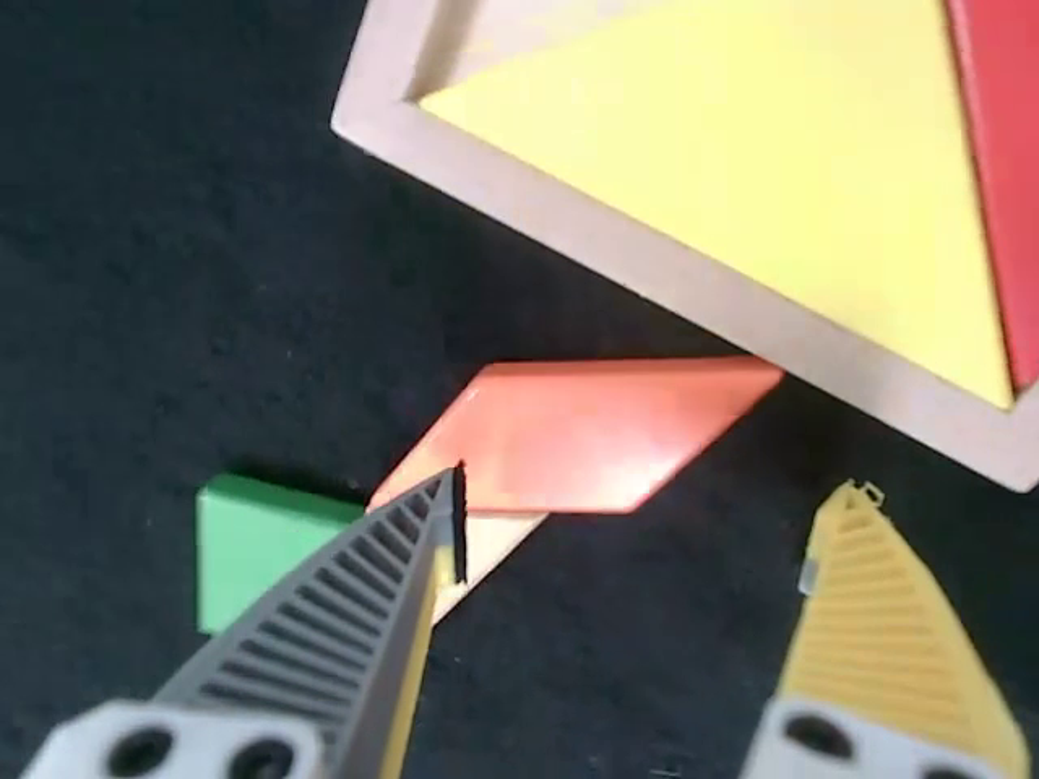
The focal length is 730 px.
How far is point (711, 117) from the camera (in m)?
0.107
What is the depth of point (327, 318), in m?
0.132
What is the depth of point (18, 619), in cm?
17.8
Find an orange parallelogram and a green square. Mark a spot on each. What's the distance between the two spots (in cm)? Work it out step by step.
Orange parallelogram: pixel (593, 429), depth ~ 12.4 cm
Green square: pixel (262, 537), depth ~ 14.3 cm
Difference in the image plane ~ 6.7 cm
Depth difference = 14.3 - 12.4 = 1.9 cm
Total distance = sqrt(difference in the image plane**2 + depth difference**2) = sqrt(6.7**2 + 1.9**2) = 7.0 cm
